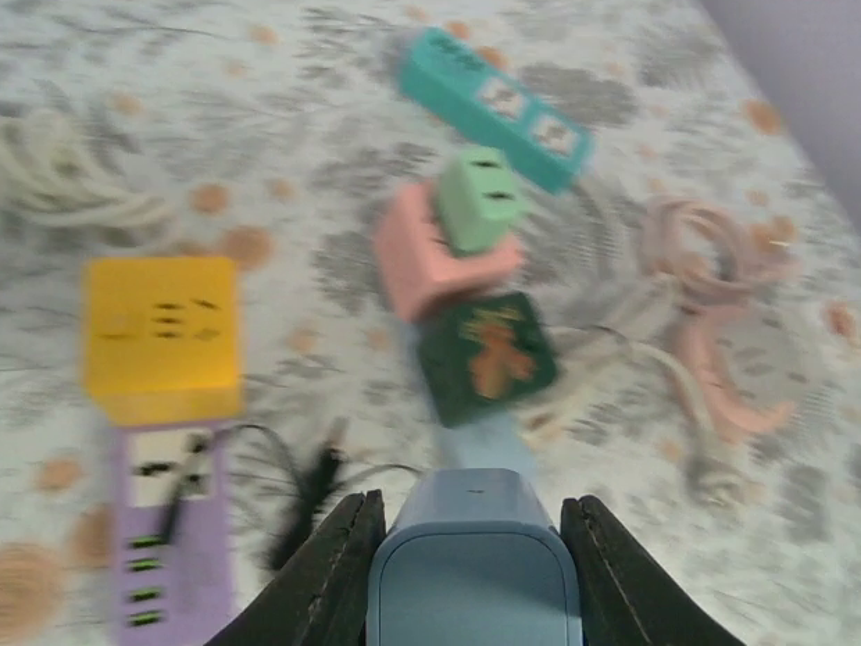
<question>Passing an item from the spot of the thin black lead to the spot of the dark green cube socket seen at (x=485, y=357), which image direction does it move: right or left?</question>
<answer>right</answer>
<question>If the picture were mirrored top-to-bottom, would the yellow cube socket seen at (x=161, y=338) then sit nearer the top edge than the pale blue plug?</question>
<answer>no</answer>
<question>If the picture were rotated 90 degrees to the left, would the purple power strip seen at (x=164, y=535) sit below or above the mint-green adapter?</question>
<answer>below</answer>
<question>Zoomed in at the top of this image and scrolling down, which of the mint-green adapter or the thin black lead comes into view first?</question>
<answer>the mint-green adapter</answer>
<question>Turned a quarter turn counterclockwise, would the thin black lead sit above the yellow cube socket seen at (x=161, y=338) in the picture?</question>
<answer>yes</answer>
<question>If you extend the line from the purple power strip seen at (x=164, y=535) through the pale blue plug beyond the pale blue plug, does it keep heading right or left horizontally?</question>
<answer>right</answer>
